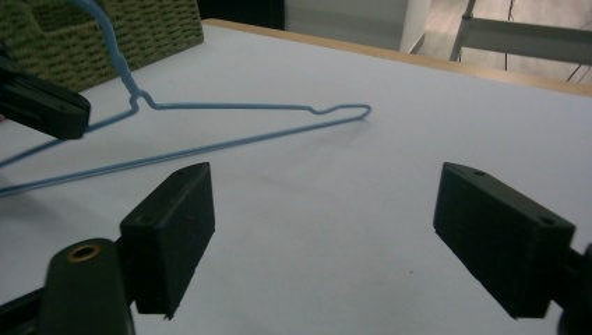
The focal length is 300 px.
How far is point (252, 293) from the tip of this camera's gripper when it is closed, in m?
0.108

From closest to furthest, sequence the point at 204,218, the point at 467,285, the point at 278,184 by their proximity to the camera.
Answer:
the point at 204,218 → the point at 467,285 → the point at 278,184

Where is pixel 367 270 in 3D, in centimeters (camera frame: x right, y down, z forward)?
(4.7, 6.7, 19.5)

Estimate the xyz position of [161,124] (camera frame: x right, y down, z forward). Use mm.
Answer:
(-146, -46, 329)

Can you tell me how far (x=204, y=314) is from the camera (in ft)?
0.578

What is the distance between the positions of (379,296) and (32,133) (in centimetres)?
37.2

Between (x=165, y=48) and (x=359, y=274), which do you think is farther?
(x=165, y=48)

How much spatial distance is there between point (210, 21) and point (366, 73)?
0.419m

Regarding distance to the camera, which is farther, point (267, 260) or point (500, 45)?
point (500, 45)

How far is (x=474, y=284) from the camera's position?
0.187m

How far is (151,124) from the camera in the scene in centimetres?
32.9

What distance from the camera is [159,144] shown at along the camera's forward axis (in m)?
0.303

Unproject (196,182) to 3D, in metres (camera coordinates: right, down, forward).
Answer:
(-0.028, 0.004, 0.085)

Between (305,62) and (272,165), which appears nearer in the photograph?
(272,165)

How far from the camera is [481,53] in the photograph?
217.8 cm

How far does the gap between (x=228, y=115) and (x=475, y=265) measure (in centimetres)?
29.9

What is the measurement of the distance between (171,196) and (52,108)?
0.507 feet

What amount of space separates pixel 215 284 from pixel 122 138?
0.666 ft

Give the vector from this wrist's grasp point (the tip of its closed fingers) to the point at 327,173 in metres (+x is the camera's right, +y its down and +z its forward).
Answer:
(0.019, -0.001, 0.153)

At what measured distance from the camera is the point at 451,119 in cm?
32.7

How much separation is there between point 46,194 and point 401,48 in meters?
1.824

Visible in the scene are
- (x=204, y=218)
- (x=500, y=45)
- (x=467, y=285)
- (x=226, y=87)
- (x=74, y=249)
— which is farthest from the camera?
(x=500, y=45)

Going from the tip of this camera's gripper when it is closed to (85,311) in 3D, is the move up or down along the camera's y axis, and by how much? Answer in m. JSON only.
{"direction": "down", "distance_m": 0.016}

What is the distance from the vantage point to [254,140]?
305 millimetres

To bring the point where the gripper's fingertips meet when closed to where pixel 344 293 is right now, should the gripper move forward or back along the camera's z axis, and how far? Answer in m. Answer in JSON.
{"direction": "forward", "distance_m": 0.072}

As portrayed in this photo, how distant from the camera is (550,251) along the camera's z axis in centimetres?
6.7

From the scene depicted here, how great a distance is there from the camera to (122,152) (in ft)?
0.961
